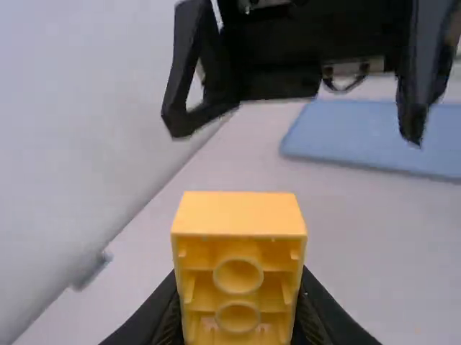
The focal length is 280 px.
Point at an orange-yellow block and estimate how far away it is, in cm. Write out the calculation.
Pixel: (239, 241)
Edges: (175, 268), (302, 268)
Size in pixels = 302 − 175 = 127 px
Actual size ≈ 3.1 cm
Distance from the camera = focal length × actual size / size in pixels = 280 × 3.1 / 127 = 6.8 cm
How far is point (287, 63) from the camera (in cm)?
16.7
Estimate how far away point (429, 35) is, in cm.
8.9
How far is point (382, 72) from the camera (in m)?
0.155
